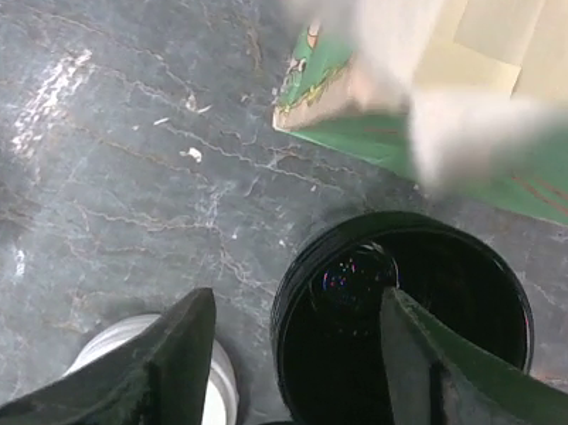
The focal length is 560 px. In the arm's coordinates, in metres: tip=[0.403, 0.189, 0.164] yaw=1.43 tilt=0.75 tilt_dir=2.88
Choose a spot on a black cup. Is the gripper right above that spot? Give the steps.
Black cup: at (456, 309)
Where the gripper would land: (284, 269)
Offset right in the image ~ 0.067 m
Offset up in the image ~ -0.020 m
Image right, in the arm's axes = (cos(yaw), sin(yaw)) = (cos(1.43), sin(1.43)) = (0.140, 0.990)
Image up, in the arm's axes = (-sin(yaw), cos(yaw)) = (-0.990, 0.140)
Move = offset right * image right + offset up * image up = 0.067 * (0.140, 0.990) + (-0.020) * (-0.990, 0.140) = (0.029, 0.064) m
New position = tip + move = (0.403, 0.189) + (0.029, 0.064) = (0.432, 0.253) m
Distance to move = sqrt(0.029**2 + 0.064**2) = 0.070 m
Lined up (within 0.02 m)? 0.070 >= 0.02, so no
